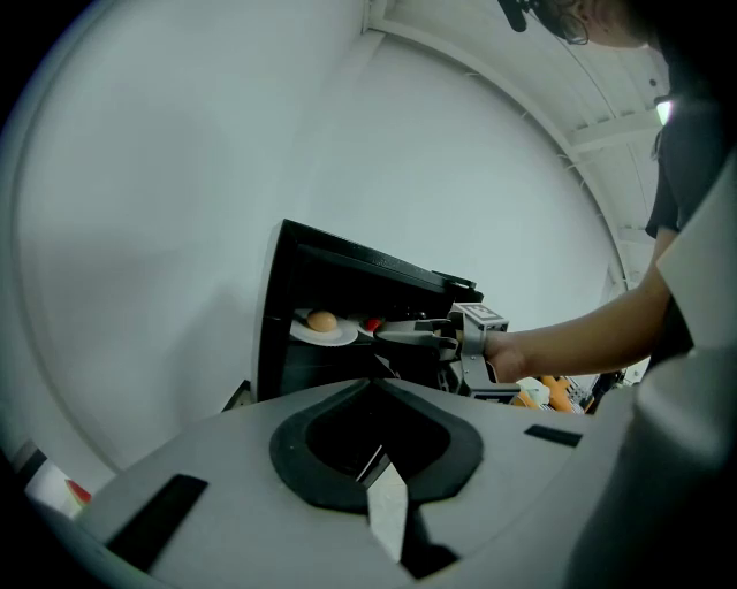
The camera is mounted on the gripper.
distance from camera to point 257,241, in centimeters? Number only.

72.2

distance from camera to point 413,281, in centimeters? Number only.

29.1

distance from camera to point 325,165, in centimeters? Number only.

77.7

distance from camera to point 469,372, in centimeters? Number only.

16.5

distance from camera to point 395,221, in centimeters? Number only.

90.2

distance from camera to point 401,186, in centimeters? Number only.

86.1

